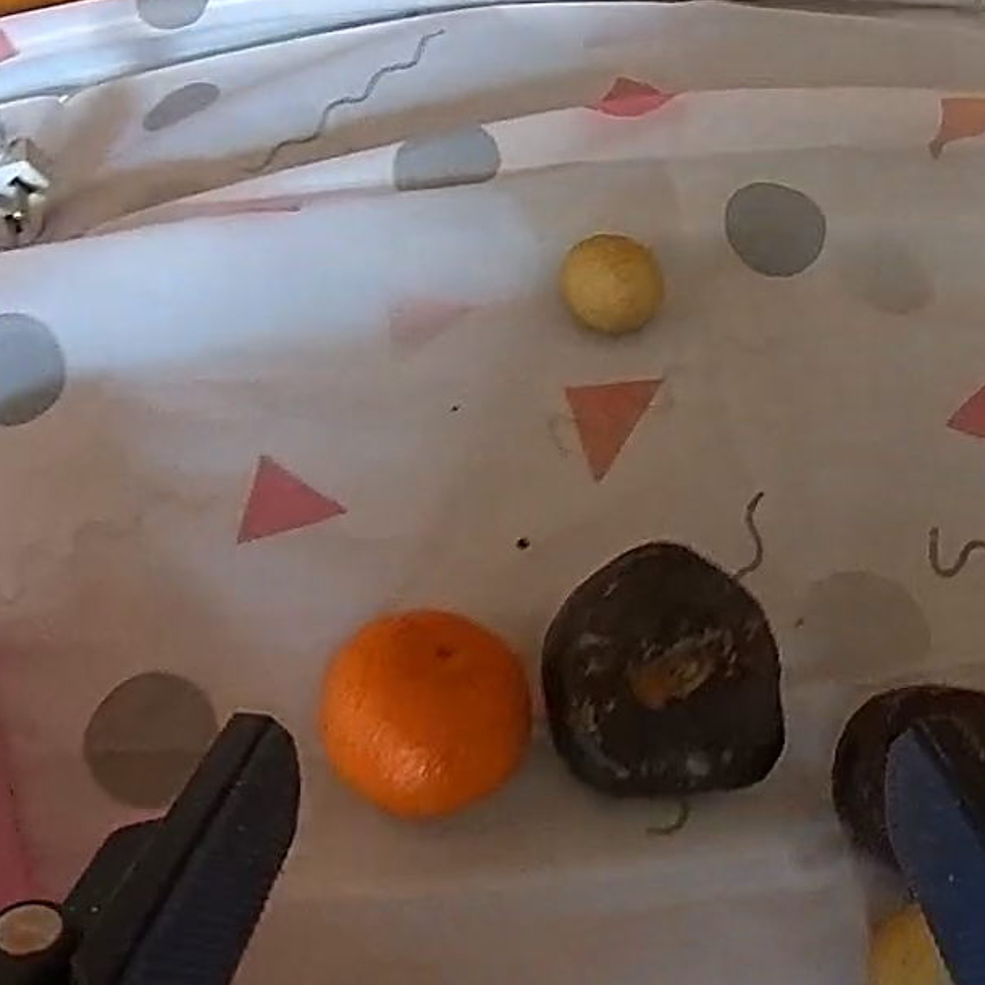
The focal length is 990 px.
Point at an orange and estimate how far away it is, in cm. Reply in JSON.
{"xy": [422, 703], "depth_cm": 16.8}
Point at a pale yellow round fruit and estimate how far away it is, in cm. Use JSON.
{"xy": [611, 280], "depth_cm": 25.6}
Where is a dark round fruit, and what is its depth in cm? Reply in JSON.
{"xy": [656, 659], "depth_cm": 18.3}
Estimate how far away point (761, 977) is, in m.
0.167
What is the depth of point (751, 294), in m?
0.277
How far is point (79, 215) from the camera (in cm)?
29.4
